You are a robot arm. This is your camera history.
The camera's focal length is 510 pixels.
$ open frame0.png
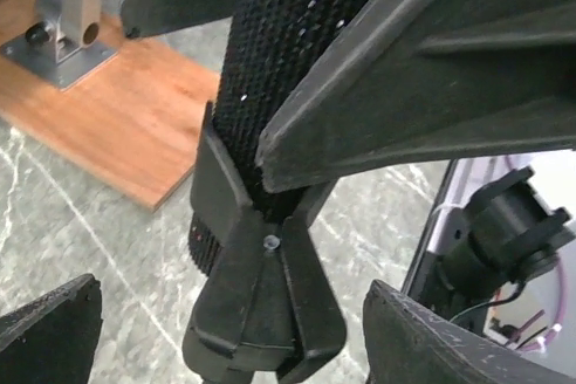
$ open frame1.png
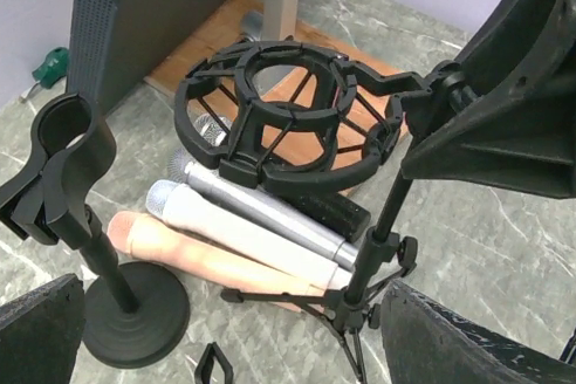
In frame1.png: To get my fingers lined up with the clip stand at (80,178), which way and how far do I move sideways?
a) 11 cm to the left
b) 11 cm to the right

a)

